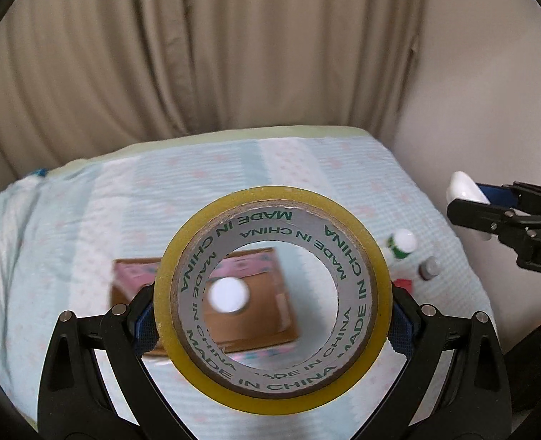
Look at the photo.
Comparing the spot at pixel [257, 219] and the white round cap at [229, 294], the more distant object is the white round cap at [229, 294].
In this image, the depth of the small grey-capped bottle at [430, 268] is roughly 17.7 inches.
The small grey-capped bottle at [430, 268] and the open cardboard box at [285, 306] sit about 15.6 inches from each other.
Of the green label at [403, 245] and the spot at pixel [146, 125], the camera is farther from the spot at pixel [146, 125].
Of the open cardboard box at [285, 306] and the spot at pixel [293, 249], the one with the larger depth is the spot at pixel [293, 249].
Of the spot at pixel [111, 189] and the spot at pixel [394, 151], the more distant from the viewpoint is the spot at pixel [394, 151].
